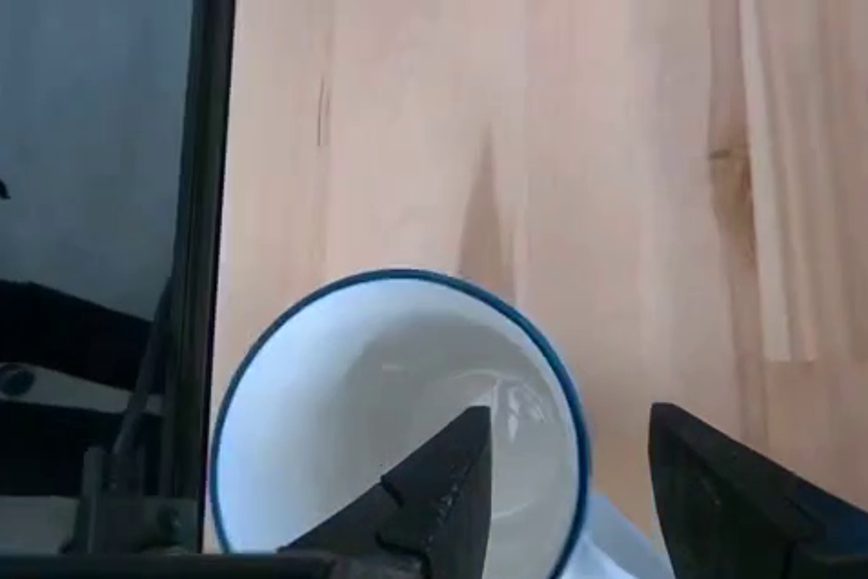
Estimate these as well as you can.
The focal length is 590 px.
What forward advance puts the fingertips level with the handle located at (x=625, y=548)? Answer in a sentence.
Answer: Looking down the gripper's axis, the fingertips are behind the handle located at (x=625, y=548) by 0.3 in.
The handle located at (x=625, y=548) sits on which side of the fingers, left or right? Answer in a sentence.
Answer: To center on the handle located at (x=625, y=548), the arm must translate right.
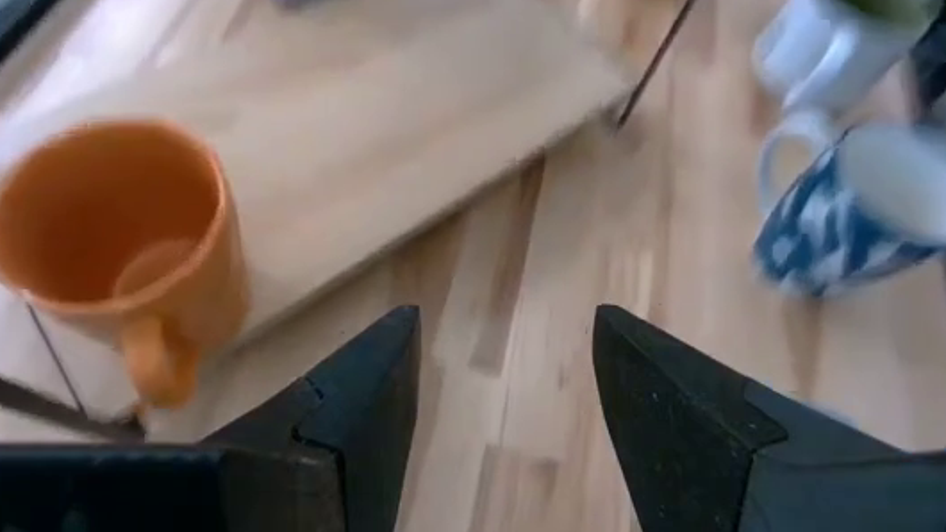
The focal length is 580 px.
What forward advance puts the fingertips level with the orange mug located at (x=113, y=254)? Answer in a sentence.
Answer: Looking down the gripper's axis, the fingertips are behind the orange mug located at (x=113, y=254) by 6.6 in.
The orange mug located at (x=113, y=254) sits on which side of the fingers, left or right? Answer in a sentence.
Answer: To center on the orange mug located at (x=113, y=254), the arm must translate left.
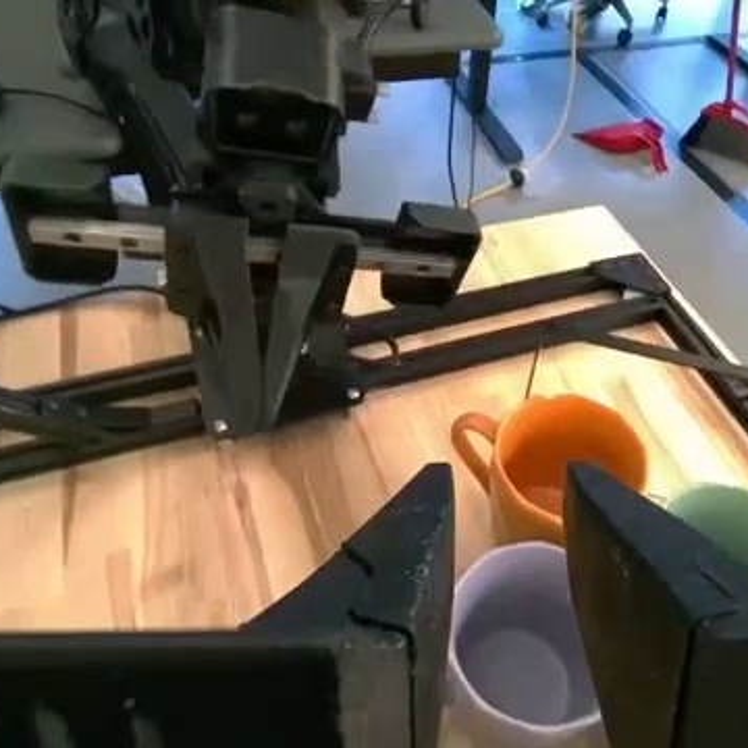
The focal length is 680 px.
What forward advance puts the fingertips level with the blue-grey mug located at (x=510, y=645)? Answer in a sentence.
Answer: Looking down the gripper's axis, the fingertips are behind the blue-grey mug located at (x=510, y=645) by 8.5 in.
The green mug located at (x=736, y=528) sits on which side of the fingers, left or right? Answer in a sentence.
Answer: To center on the green mug located at (x=736, y=528), the arm must translate right.
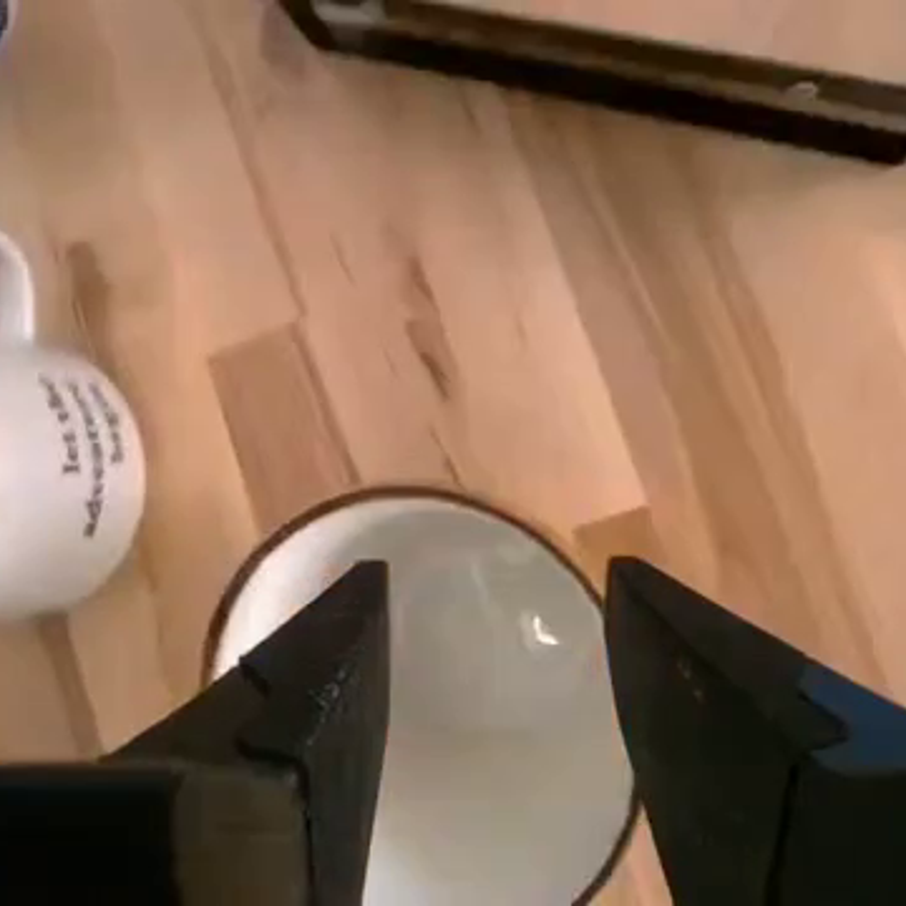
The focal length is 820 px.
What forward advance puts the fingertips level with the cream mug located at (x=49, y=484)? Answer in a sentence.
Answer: Looking down the gripper's axis, the fingertips are behind the cream mug located at (x=49, y=484) by 5.2 in.
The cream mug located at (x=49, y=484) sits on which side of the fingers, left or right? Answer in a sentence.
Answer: To center on the cream mug located at (x=49, y=484), the arm must translate left.
